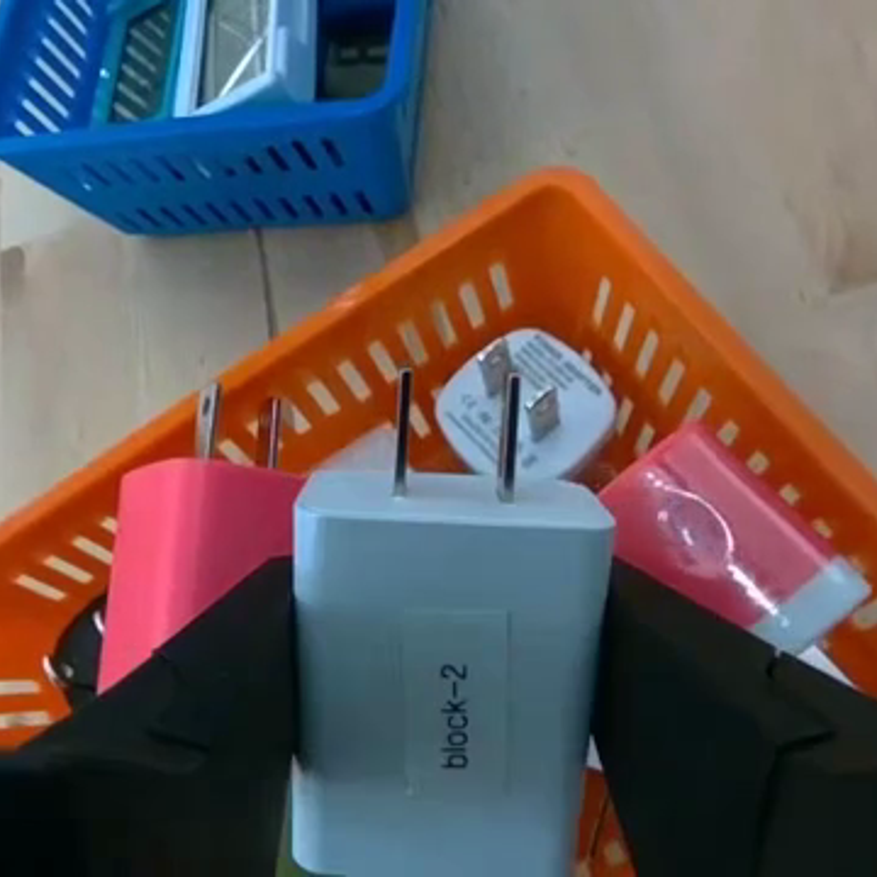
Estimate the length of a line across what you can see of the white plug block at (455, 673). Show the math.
True size ≈ 3.2 cm
Endpoints: (301, 671), (593, 675)
Size in the image = √((593 − 301)² + (675 − 671)²) = 292 px
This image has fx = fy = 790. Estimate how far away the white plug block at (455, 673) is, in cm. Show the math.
Distance = focal length × true size / size in the image = 790 × 3.2 / 292 = 8.7 cm
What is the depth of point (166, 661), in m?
0.073
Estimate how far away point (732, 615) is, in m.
0.105
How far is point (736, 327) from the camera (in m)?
0.179
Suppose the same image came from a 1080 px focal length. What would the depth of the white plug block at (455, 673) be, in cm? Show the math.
Distance = focal length × true size / size in the image = 1080 × 3.2 / 292 = 11.8 cm
